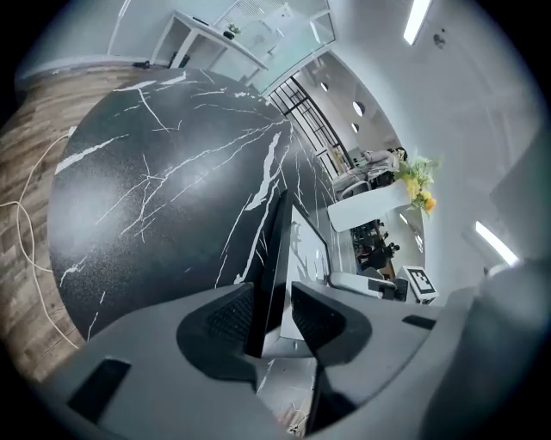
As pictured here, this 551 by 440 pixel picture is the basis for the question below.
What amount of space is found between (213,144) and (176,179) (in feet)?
0.239

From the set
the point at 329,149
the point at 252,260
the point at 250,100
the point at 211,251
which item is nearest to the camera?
the point at 211,251

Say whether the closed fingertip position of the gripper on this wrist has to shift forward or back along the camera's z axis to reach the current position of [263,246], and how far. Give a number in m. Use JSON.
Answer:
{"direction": "forward", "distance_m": 0.039}

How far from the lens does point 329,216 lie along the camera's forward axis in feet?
1.260

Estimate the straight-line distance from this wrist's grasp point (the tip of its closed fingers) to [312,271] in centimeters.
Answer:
11.3

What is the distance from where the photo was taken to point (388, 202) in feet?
0.962

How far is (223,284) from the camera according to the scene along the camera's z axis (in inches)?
3.91

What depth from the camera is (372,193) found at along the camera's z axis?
1.037 ft

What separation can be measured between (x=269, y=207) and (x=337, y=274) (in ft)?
0.484

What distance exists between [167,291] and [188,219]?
0.188 feet

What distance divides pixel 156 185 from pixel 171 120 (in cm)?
8.9

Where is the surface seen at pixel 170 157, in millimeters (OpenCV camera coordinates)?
(-97, -58, 95)

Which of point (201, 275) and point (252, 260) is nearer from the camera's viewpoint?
point (201, 275)

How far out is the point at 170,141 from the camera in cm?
9.7

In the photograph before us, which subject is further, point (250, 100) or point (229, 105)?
point (250, 100)

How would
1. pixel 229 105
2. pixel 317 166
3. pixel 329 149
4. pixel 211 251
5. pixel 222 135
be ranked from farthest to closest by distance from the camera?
pixel 329 149
pixel 317 166
pixel 229 105
pixel 222 135
pixel 211 251

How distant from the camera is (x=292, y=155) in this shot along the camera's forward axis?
0.333 metres

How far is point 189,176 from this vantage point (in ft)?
0.349

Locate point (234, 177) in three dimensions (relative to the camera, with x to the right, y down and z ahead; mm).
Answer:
(-48, -51, 149)

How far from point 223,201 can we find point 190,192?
0.034m

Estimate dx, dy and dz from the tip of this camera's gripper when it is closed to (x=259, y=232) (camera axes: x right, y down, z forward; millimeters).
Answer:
(-26, -38, 41)

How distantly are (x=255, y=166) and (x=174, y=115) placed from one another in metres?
0.129

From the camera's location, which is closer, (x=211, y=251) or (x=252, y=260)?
(x=211, y=251)

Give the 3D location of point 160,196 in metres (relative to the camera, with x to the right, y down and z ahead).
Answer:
(-0.090, -0.019, 0.082)

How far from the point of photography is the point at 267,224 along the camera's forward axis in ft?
0.542

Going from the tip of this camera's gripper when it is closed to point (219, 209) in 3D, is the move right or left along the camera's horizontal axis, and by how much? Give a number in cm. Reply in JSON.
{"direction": "left", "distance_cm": 6.1}

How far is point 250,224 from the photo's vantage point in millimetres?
145
